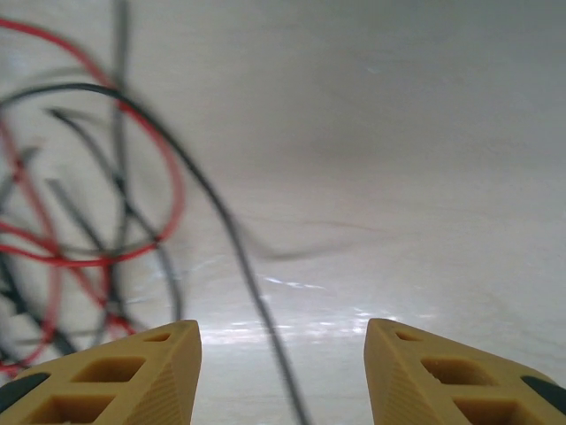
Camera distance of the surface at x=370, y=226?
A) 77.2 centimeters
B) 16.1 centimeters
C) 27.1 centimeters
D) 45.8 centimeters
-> B
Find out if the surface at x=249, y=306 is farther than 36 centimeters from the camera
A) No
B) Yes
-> A
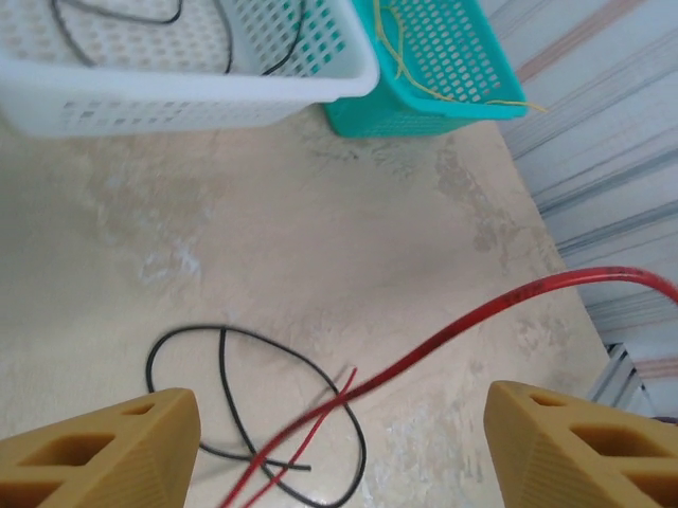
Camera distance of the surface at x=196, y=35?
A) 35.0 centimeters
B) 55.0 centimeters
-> A
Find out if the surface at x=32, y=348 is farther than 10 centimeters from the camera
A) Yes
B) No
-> A
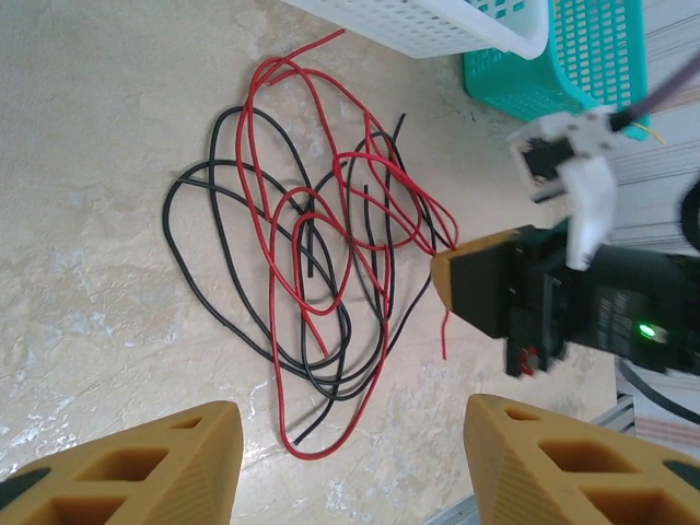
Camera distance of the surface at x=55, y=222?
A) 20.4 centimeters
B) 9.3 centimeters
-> A
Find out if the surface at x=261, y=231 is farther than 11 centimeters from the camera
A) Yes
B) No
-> A
